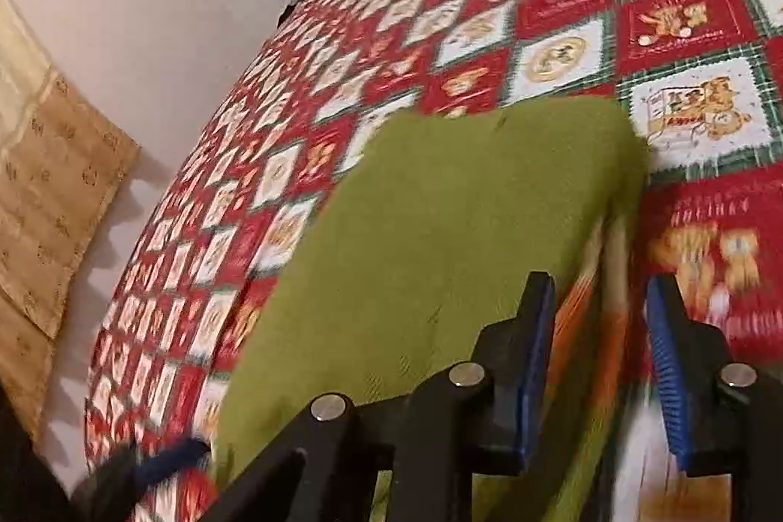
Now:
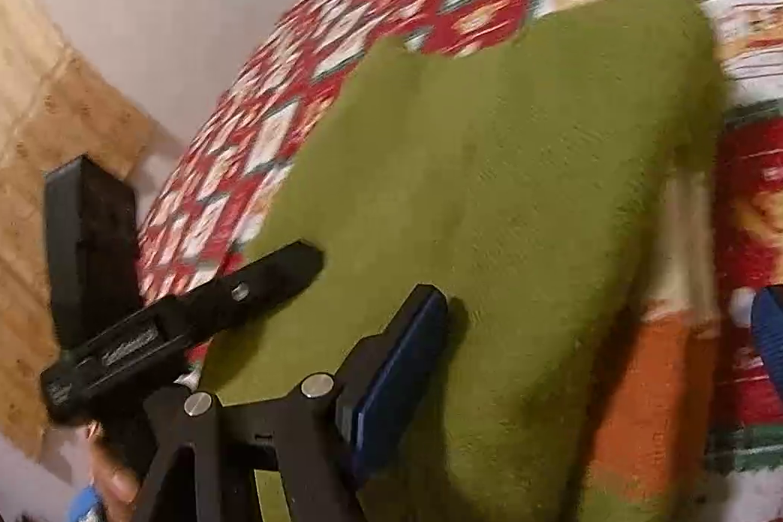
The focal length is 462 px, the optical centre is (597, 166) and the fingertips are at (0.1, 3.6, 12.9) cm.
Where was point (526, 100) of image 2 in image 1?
[511, 177]
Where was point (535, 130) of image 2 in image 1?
[515, 195]
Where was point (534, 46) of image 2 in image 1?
[514, 132]
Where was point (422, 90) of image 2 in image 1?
[429, 155]
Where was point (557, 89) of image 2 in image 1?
[531, 170]
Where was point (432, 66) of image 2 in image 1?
[436, 134]
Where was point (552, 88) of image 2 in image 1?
[528, 169]
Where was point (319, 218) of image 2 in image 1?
[352, 252]
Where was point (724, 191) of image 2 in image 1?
[643, 231]
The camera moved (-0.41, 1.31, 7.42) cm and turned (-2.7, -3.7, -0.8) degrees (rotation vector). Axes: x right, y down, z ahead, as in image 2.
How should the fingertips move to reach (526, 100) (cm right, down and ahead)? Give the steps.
Same point in image 1: (511, 177)
Lens distortion: small
Corrected for the turn = (511, 177) rotated by (2.7, 3.7, 0.8) degrees = (542, 154)
Shift in y = 154 - 100 = 54 px
Pixels from centre = 154 - 166 = -12 px
Depth = (focal length * move down - pixels from centre * move ahead) / shift = (462 * 1.31 - (-12) * 7.42) / 54 = (605.22 - (-89.04)) / 54 = 694.26 / 54 = 12.9 cm
Right of the camera = (x - centre x) * depth / focal length = (526 - 597) * 12.9 / 462 = -2.0 cm
Down from the camera = (y - centre y) * depth / focal length = (100 - 166) * 12.9 / 462 = -1.8 cm
From the fingertips = (right, down, depth) - fingertips = (-2.0, -1.8, 12.9) - (0.1, 3.6, 12.9) = (-2.1, -5.4, 0.0) cm
Between the fingers? no
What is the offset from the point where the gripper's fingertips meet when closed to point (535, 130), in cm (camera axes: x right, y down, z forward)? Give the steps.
Same point in image 1: (515, 195)
Lens distortion: small
Corrected for the turn = (515, 195) rotated by (2.7, 3.7, 0.8) degrees = (545, 172)
Shift in y = 172 - 130 = 42 px
Pixels from centre = 172 - 166 = 6 px
Depth = (focal length * move down - pixels from centre * move ahead) / shift = (462 * 1.31 - 6 * 7.42) / 42 = (605.22 - 44.52) / 42 = 560.7 / 42 = 13.4 cm
Right of the camera = (x - centre x) * depth / focal length = (535 - 597) * 13.4 / 462 = -1.8 cm
Down from the camera = (y - centre y) * depth / focal length = (130 - 166) * 13.4 / 462 = -1.0 cm
From the fingertips = (right, down, depth) - fingertips = (-1.8, -1.0, 13.4) - (0.1, 3.6, 12.9) = (-1.9, -4.6, 0.5) cm
Between the fingers? no
